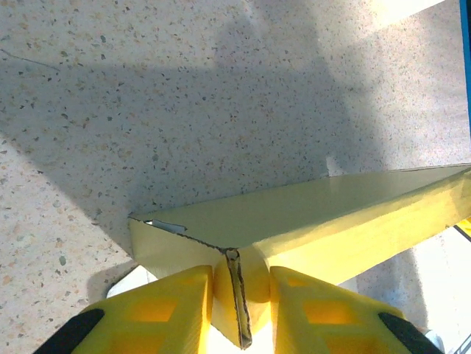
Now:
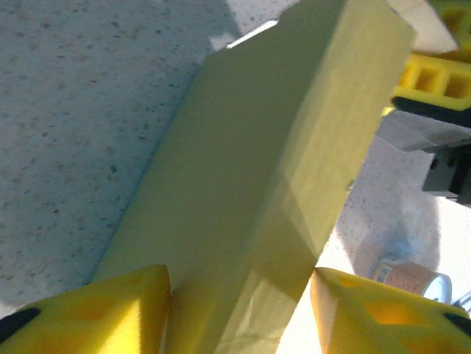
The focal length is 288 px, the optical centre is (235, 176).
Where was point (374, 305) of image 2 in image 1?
on the gripper
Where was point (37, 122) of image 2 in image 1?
out of view
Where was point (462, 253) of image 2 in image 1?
[448, 299]
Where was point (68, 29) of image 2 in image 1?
[14, 125]
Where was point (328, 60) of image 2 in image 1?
moved
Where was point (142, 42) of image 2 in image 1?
[93, 129]
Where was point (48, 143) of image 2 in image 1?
out of view
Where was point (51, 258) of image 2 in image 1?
out of view
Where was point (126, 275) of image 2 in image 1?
on the gripper
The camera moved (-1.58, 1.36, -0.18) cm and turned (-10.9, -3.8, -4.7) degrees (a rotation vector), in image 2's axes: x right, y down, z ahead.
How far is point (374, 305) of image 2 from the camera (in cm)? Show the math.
Same point in image 1: it moves with the camera, so can't triangulate
Depth: about 6.9 cm
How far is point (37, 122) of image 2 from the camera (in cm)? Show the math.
Same point in image 1: out of view, so can't triangulate
Depth: about 15.8 cm
